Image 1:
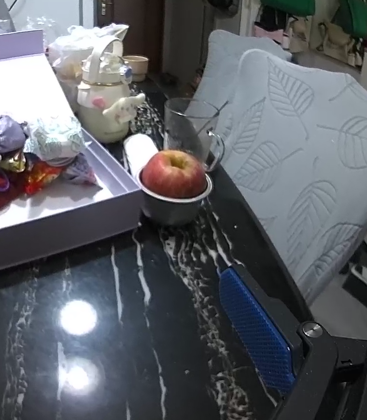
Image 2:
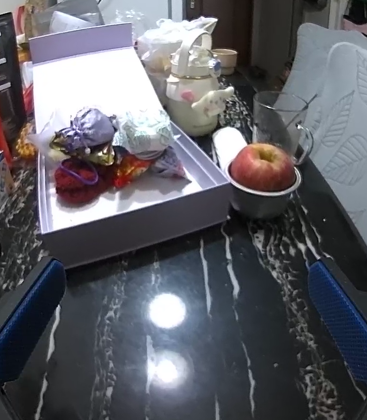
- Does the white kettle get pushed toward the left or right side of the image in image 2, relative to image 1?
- Right
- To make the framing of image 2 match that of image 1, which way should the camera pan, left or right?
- Right
